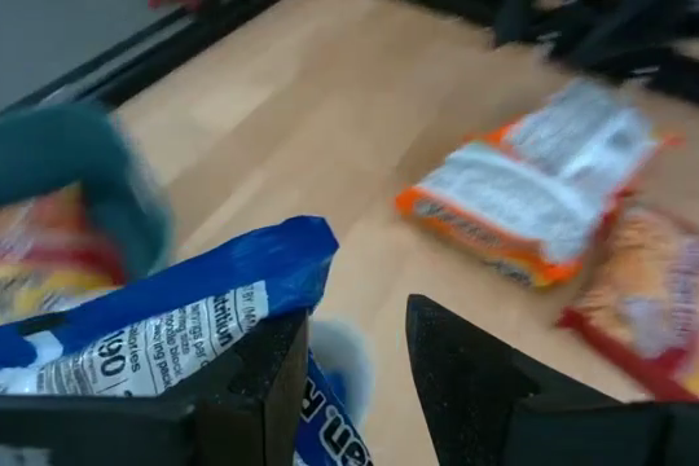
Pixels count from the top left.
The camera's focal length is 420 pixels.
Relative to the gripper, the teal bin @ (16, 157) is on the left.
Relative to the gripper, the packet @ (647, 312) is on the right.
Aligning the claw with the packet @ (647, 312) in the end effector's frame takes 19.8 cm to the right and 7.8 cm down.
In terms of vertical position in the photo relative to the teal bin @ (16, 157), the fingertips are further down.
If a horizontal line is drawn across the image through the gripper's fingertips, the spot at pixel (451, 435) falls below it.
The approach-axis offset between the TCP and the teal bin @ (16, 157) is 15.6 cm.
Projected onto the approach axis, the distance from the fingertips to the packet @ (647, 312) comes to 13.4 cm.
